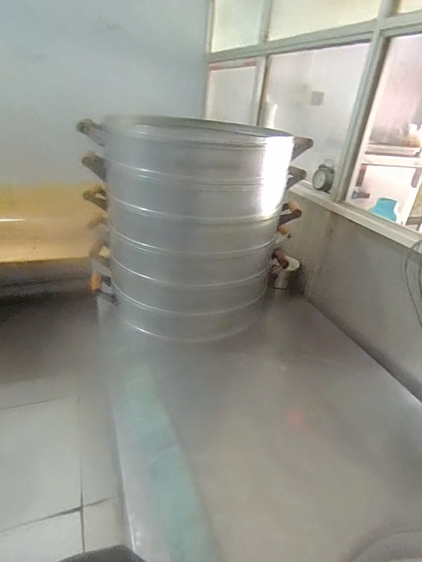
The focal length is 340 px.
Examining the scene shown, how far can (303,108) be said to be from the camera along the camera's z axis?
2.38 metres

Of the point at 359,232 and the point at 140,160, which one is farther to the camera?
the point at 359,232

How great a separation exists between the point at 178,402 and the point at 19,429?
1219mm

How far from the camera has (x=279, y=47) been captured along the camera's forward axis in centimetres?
144.5

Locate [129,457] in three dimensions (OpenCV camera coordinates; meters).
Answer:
(-0.174, 0.375, 0.724)

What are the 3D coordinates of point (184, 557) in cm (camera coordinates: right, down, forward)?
(-4.4, 45.3, 55.7)

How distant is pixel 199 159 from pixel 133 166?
187 millimetres

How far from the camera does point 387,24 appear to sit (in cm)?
92.2

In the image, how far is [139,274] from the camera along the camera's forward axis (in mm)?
1094

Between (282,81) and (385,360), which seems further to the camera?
(282,81)

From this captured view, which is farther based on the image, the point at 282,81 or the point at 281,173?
the point at 282,81

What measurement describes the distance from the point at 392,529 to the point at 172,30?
2642mm

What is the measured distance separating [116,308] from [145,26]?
76.53 inches

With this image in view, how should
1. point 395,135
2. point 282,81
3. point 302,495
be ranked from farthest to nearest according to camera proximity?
1. point 395,135
2. point 282,81
3. point 302,495

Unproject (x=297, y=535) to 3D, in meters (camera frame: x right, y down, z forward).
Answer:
(0.159, 0.464, 0.620)

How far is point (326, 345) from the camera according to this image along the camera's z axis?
4.130 ft

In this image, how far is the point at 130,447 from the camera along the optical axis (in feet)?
2.43

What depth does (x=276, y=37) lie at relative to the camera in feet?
4.79

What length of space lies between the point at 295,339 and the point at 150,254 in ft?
2.24

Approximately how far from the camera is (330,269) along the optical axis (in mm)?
1262

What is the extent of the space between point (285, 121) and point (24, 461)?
254.4 centimetres

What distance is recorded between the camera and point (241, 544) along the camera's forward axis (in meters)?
0.61

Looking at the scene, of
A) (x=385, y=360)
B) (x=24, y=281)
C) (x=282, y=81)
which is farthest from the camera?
(x=282, y=81)
